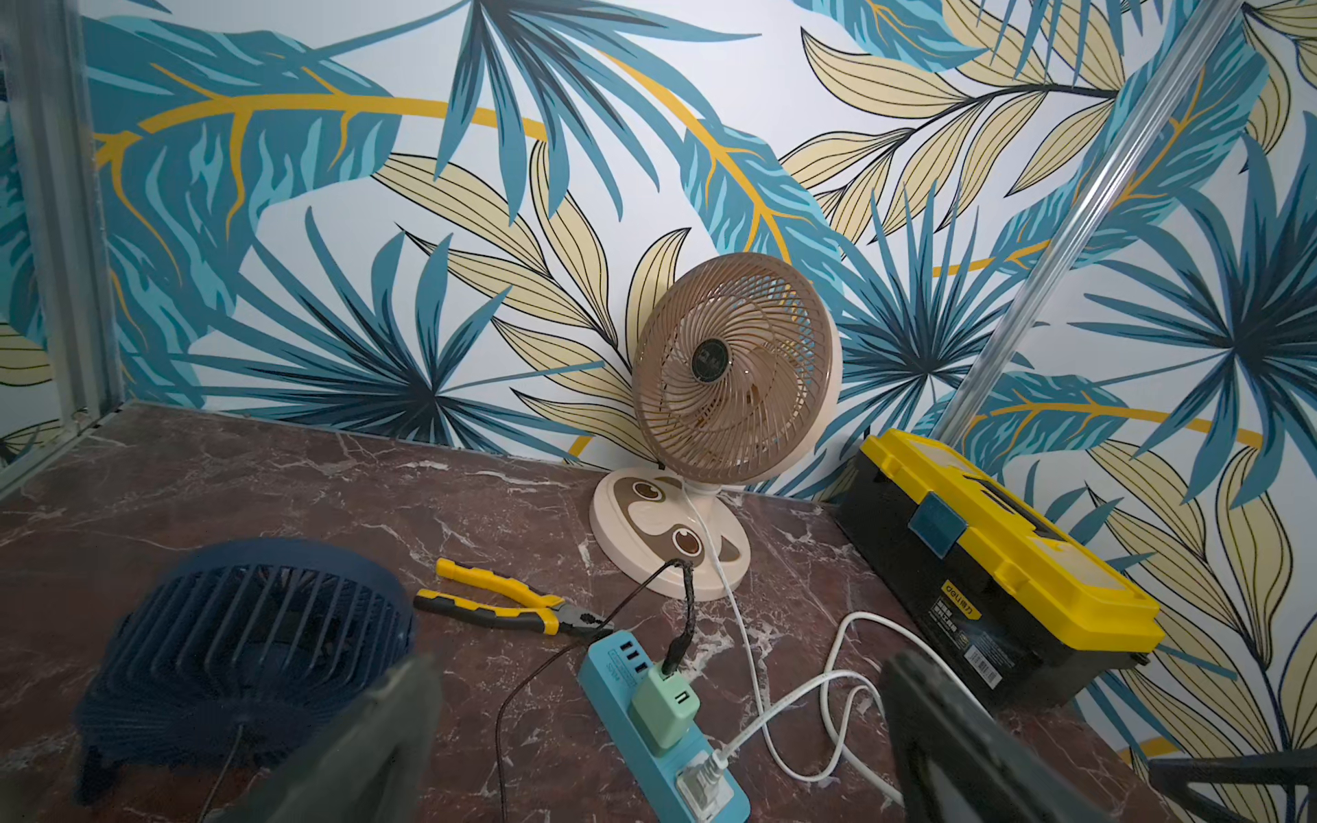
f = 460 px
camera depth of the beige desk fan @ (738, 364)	47 cm
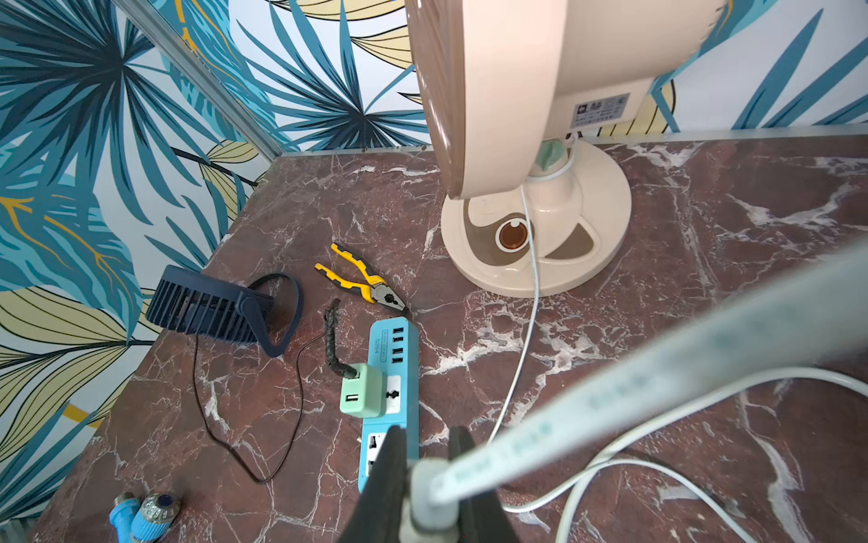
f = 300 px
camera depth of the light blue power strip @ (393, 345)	34 cm
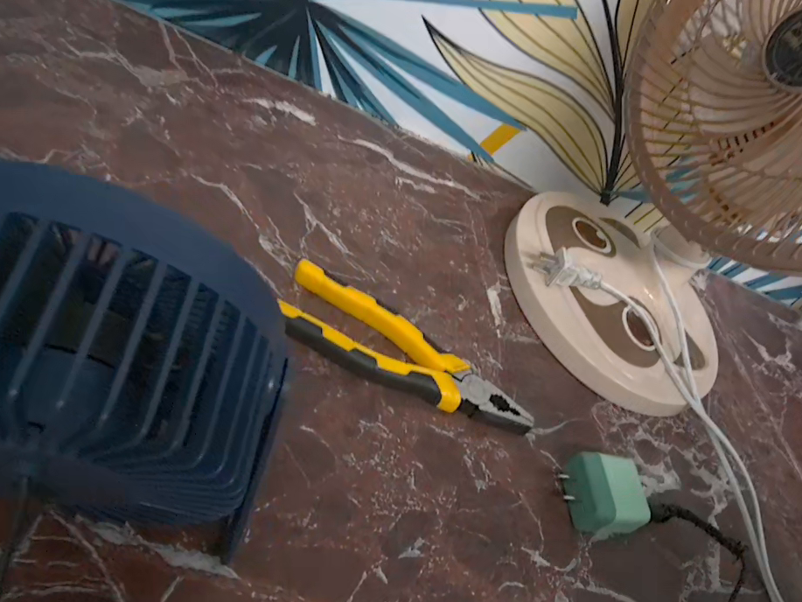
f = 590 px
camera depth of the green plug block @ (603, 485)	36 cm
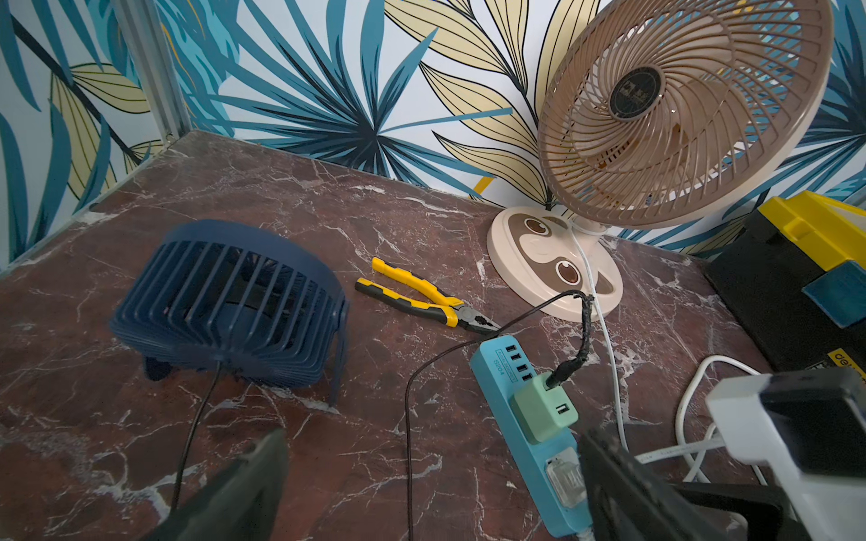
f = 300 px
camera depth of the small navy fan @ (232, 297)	18 cm
